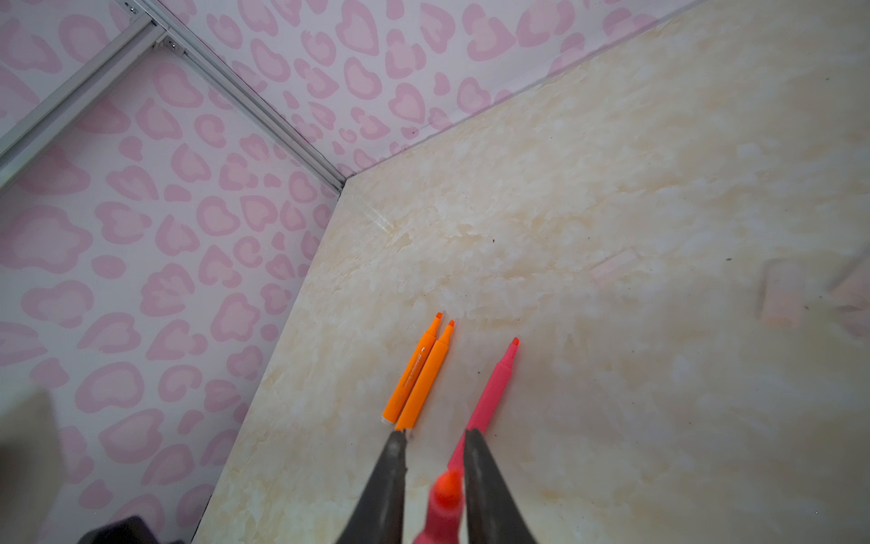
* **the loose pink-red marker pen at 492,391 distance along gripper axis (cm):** 13.2
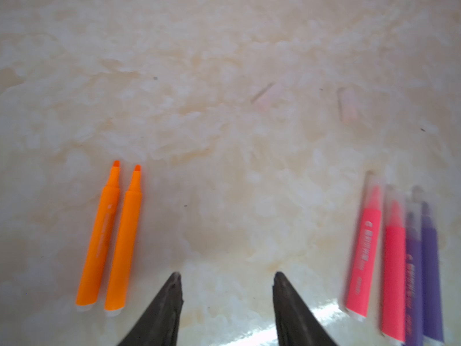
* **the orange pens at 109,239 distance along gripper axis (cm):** 7.7
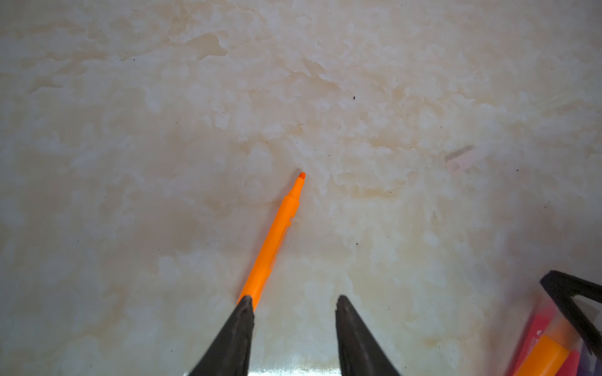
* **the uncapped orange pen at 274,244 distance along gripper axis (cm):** 7.8
